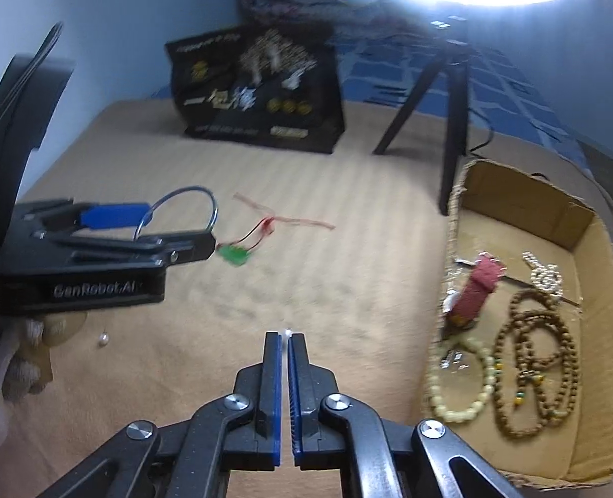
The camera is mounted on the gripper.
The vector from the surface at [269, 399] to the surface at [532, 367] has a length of 216 mm.
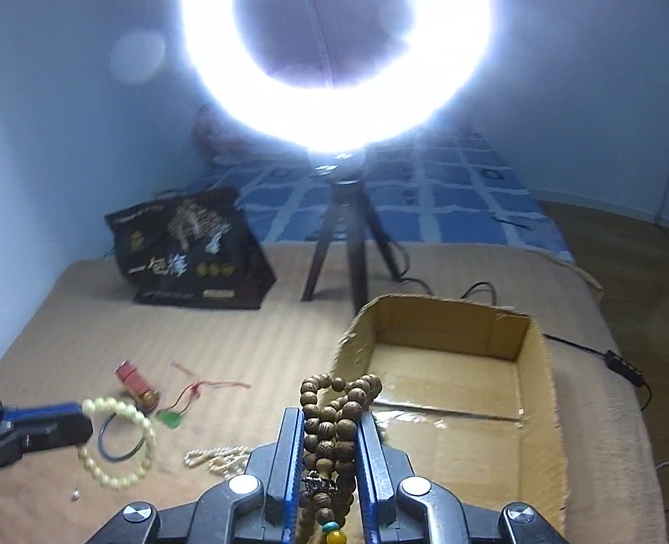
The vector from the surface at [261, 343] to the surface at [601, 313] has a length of 460 mm.
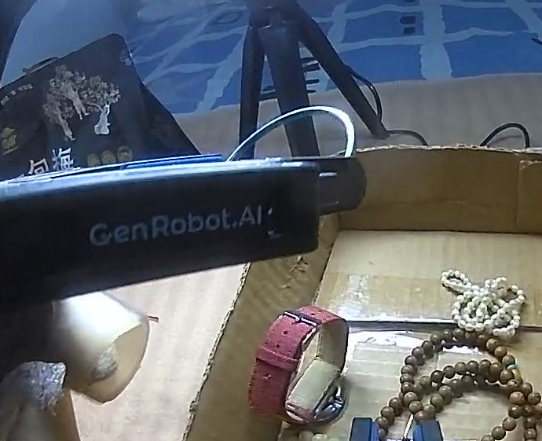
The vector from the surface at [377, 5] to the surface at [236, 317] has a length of 692 mm.
